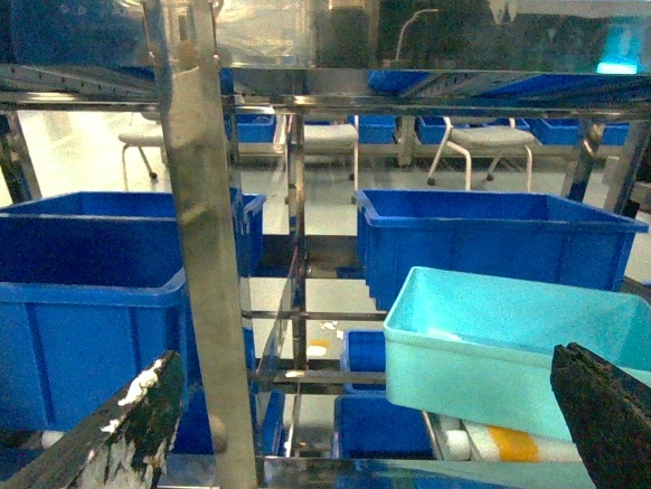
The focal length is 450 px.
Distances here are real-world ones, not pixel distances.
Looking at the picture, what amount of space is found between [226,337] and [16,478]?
0.277 meters

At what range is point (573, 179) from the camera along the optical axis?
1041 mm

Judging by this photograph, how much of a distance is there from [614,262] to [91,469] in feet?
2.977

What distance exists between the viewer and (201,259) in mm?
307

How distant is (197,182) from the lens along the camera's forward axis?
28.5 centimetres

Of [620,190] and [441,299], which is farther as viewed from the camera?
[620,190]

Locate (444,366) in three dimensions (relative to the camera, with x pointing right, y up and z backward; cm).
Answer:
(13.0, -13.4, -48.4)

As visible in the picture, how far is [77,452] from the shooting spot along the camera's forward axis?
67mm

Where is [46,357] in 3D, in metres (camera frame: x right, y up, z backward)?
(-0.278, -0.113, -0.445)

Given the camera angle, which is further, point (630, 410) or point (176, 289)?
point (176, 289)

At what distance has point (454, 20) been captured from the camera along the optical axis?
246 millimetres

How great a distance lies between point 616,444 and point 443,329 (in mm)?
654

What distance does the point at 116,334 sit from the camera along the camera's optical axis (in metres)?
0.433

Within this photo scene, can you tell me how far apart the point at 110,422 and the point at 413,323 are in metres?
0.672

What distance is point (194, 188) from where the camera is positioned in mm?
286

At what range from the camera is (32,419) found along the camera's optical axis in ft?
1.529

